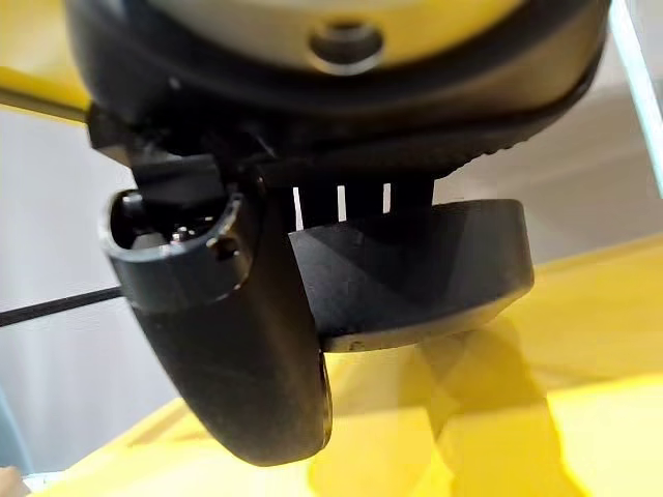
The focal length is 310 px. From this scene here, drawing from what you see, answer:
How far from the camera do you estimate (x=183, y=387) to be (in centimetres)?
7.1

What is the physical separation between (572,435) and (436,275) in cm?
11.5

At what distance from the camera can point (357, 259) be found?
0.313ft

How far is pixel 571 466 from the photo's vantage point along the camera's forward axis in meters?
0.123

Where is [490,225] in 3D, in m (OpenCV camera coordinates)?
(0.052, -0.011, 0.101)

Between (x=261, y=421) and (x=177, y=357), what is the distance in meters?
0.029

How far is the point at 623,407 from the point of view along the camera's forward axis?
0.462 feet

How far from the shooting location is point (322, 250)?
0.101m

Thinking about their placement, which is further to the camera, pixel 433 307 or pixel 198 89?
pixel 433 307

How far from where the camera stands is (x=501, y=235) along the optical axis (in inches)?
3.98

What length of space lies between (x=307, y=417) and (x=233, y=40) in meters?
0.084

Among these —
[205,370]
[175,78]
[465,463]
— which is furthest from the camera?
[465,463]

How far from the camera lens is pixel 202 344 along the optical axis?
0.210ft

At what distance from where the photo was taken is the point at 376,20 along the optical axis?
4.4cm

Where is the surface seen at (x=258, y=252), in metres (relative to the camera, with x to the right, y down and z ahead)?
(-0.014, -0.001, 0.063)

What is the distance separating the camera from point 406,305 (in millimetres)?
90

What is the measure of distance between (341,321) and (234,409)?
0.036m

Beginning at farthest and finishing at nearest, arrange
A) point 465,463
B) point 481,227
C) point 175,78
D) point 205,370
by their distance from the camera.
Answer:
point 465,463 > point 481,227 > point 205,370 > point 175,78

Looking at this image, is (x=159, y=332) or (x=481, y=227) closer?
(x=159, y=332)

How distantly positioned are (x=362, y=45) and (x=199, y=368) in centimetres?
6.8

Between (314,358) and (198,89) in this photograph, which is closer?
(198,89)

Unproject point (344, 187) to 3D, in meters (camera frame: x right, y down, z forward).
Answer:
(0.005, -0.028, 0.121)

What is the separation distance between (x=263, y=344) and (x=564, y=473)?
0.442ft
